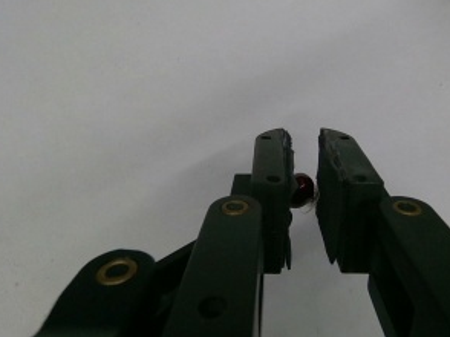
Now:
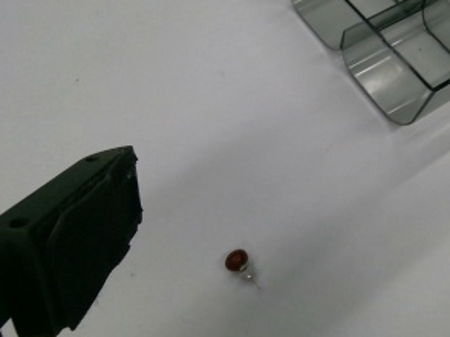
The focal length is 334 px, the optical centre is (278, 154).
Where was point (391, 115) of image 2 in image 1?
out of view
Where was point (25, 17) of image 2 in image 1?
out of view
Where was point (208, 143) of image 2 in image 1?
[299, 67]
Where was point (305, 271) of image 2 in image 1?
hidden
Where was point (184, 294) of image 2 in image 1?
hidden
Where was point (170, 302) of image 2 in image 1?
hidden
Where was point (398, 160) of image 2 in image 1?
out of view
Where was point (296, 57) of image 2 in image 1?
out of view
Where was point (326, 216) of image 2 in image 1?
[443, 161]
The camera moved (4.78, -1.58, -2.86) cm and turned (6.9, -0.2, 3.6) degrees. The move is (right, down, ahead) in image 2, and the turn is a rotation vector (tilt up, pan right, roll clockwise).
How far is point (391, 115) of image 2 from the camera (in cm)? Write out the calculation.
In image 1: out of view, so can't triangulate
Depth ≈ 18.7 cm
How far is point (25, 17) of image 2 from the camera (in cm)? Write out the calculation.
In image 1: out of view, so can't triangulate
Depth ≈ 23.2 cm
